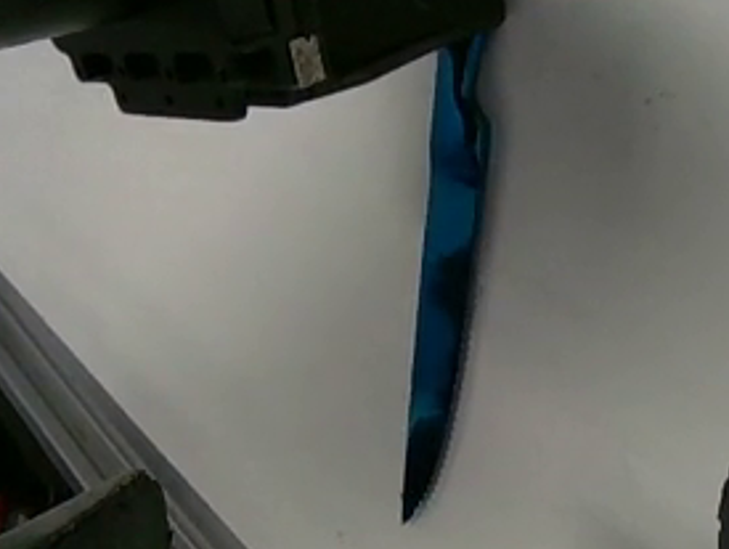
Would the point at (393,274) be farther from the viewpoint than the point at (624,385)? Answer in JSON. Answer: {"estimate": true}
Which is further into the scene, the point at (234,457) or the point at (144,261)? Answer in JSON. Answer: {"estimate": "point at (144,261)"}
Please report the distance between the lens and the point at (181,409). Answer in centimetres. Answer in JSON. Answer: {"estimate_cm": 42.5}
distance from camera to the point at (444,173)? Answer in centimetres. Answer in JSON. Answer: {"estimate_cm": 28.7}
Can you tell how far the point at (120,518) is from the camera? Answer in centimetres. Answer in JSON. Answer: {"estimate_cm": 13.1}
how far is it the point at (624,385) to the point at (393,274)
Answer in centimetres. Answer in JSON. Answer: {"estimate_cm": 9.4}
